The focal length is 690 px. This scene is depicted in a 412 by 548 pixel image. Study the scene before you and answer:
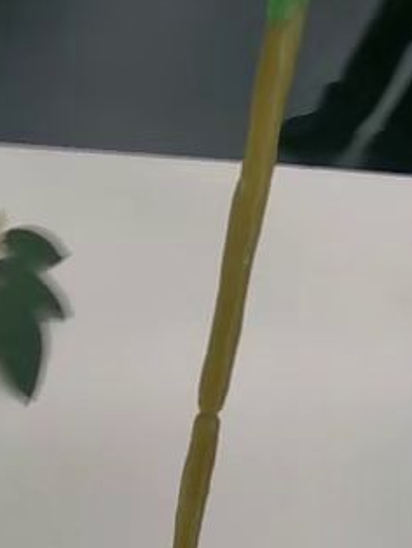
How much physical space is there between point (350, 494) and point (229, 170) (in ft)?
0.966

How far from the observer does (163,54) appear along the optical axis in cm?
206.9

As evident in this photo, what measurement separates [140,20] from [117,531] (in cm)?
198.8

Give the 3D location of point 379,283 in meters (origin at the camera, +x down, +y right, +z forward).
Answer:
(0.010, 0.145, 0.588)

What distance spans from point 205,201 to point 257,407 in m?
0.188

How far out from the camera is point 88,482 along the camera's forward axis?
372 millimetres

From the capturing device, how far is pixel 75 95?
5.903 ft

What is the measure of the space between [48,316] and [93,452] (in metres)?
0.096

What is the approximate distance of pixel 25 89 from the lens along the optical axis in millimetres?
1733

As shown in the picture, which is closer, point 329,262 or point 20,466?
point 20,466

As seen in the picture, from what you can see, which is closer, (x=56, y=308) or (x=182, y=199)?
(x=56, y=308)

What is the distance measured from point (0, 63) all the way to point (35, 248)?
4.781ft

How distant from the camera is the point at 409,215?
671mm

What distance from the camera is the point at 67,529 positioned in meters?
0.350

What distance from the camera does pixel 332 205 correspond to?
0.632 meters

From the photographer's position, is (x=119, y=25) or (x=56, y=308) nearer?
(x=56, y=308)

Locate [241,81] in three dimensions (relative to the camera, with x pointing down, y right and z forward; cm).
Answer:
(-57.3, 10.4, 214.9)

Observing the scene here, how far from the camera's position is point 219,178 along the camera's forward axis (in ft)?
1.943

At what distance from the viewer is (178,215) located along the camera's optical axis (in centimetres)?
54.3

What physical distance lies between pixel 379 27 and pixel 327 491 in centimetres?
165.9

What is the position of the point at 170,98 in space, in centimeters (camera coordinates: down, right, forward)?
(-47.8, -10.1, 195.0)

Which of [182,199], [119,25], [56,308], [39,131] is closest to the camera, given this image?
[56,308]

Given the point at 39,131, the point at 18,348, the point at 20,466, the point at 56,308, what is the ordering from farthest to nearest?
1. the point at 39,131
2. the point at 56,308
3. the point at 18,348
4. the point at 20,466
